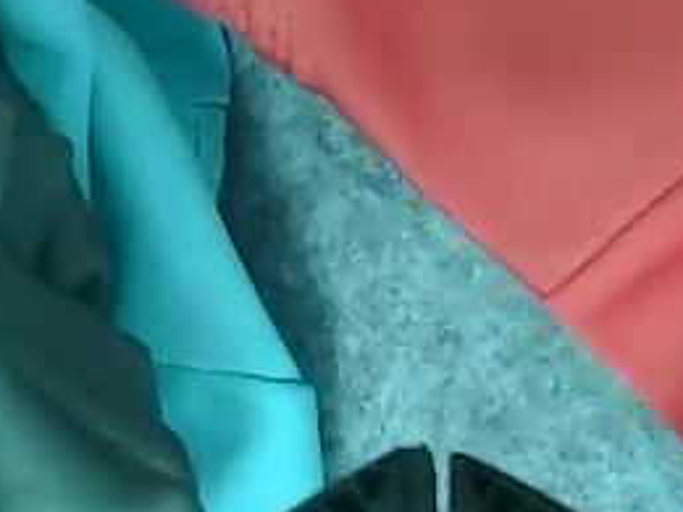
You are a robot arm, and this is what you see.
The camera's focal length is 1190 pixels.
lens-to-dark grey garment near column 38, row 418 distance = 5.4 inches
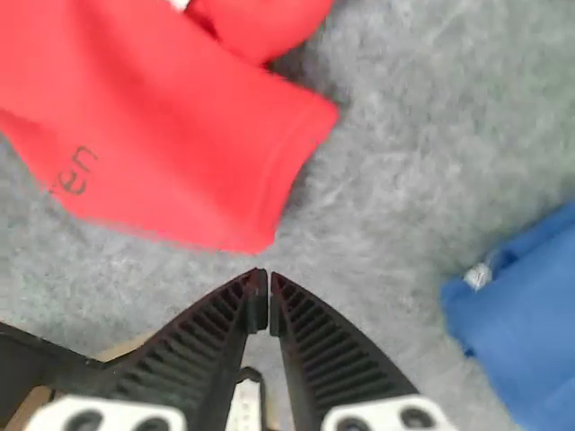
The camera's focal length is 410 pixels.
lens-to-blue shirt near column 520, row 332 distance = 8.1 inches
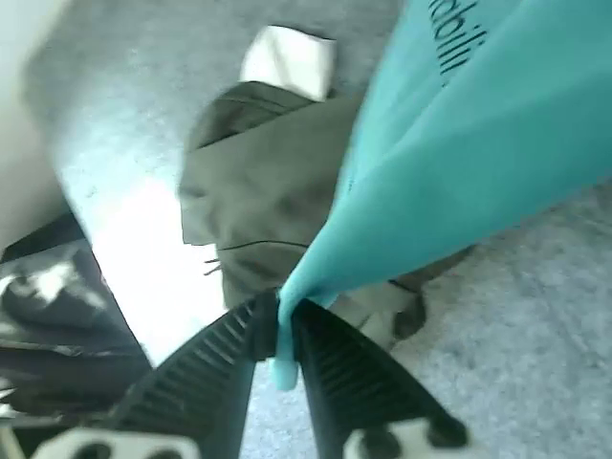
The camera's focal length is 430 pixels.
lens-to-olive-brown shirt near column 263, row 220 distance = 9.4 inches
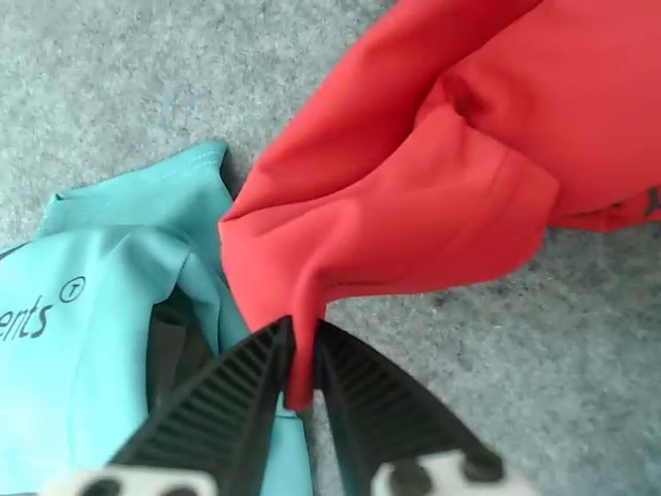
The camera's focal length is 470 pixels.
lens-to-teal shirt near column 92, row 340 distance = 7.5 inches
